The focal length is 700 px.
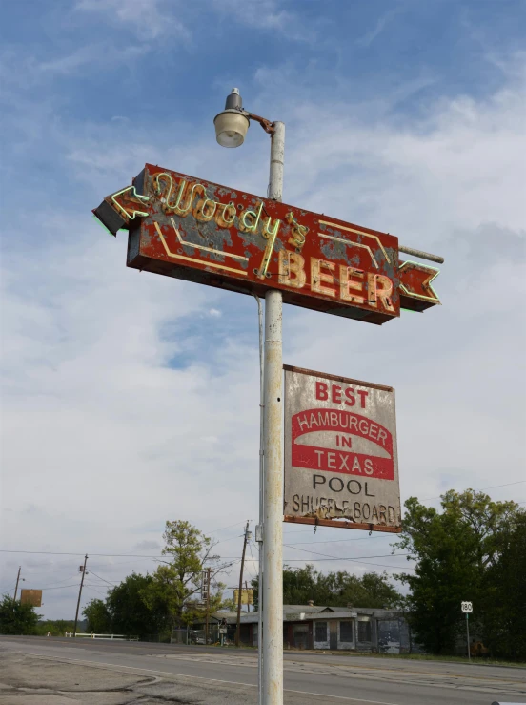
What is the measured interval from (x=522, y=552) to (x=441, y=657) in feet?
25.8

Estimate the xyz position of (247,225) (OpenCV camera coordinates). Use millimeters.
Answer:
(-162, -1307, 7199)

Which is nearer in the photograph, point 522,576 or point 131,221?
point 131,221

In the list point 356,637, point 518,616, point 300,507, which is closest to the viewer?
point 300,507

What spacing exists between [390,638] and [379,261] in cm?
4770

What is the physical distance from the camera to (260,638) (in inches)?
239

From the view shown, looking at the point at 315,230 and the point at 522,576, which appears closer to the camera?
the point at 315,230

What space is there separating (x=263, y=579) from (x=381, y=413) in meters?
2.23

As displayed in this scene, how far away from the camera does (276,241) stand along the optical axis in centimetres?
727

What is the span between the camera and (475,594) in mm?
43531

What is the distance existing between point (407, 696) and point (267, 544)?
412 inches

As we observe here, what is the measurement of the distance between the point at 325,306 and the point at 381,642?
4800 cm

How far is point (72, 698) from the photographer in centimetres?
1442

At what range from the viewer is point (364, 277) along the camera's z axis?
779cm

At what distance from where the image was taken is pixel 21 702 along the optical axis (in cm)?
1363

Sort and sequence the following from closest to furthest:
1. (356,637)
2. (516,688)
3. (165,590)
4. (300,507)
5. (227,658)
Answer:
(300,507) < (516,688) < (227,658) < (356,637) < (165,590)

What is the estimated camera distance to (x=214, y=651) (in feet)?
128

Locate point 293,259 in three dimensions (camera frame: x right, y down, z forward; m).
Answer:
(0.33, -0.98, 7.35)

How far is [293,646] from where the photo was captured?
57688mm

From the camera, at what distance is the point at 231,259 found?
702cm

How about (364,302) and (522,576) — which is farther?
(522,576)

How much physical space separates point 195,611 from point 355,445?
6397 centimetres

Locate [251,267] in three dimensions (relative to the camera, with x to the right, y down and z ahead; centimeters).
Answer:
(-12, -86, 706)
